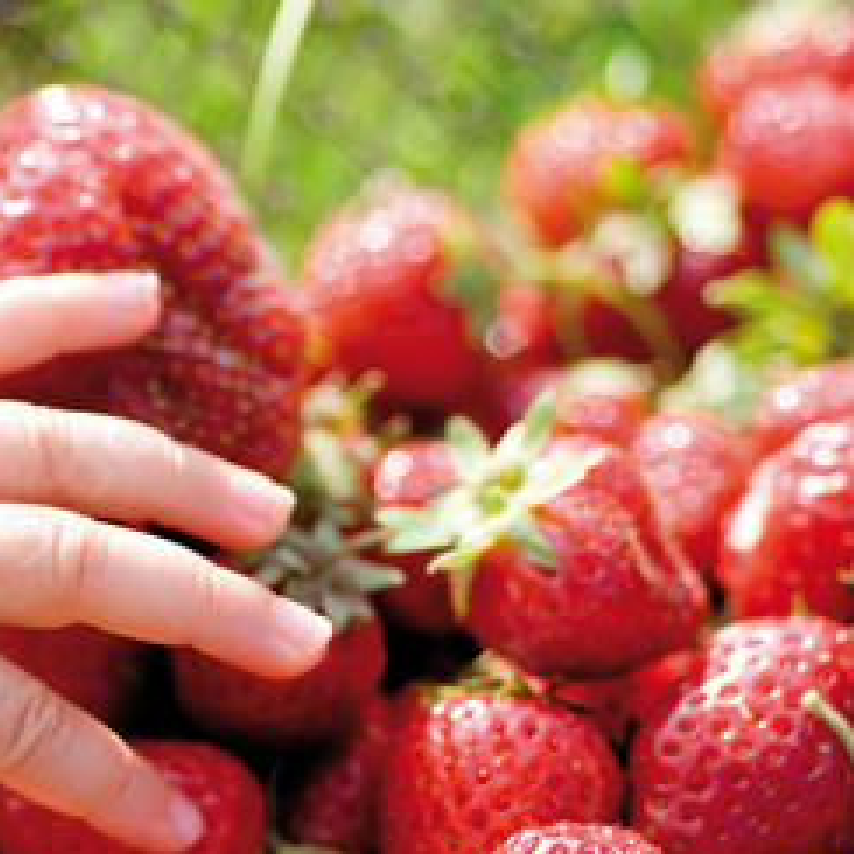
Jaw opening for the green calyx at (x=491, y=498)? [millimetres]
31

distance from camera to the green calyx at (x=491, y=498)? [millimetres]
357

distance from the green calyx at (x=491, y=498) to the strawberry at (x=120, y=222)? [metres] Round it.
0.06

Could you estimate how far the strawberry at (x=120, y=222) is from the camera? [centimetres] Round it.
36

